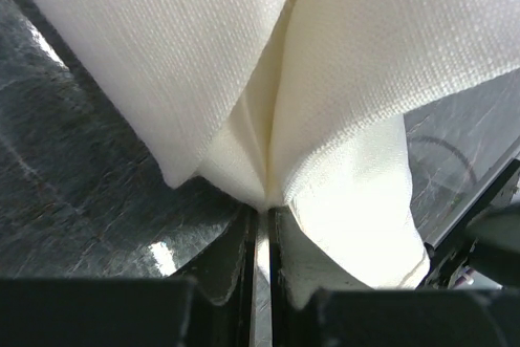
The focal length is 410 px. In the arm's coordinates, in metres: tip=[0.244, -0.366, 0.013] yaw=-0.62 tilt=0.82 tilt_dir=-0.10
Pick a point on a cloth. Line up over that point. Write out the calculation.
Cloth: pixel (346, 61)
Going straight down, the gripper lands at: (252, 201)
Offset right in the picture ≈ 0.003 m
Offset up in the picture ≈ 0.060 m
Picture right, in the arm's axes = (cos(yaw), sin(yaw)) = (cos(-0.62), sin(-0.62)) = (0.814, -0.581)
Picture up, in the arm's axes = (-sin(yaw), cos(yaw)) = (0.581, 0.814)
Move = offset right × picture right + offset up × picture up = 0.003 × (0.814, -0.581) + 0.060 × (0.581, 0.814) = (0.037, 0.047) m
New position = tip + move = (0.244, -0.366) + (0.037, 0.047) = (0.281, -0.319) m
Distance to move = √(0.037² + 0.047²) = 0.060 m
Lined up to begin with (within 0.02 m)? 0.060 ≥ 0.02, so no
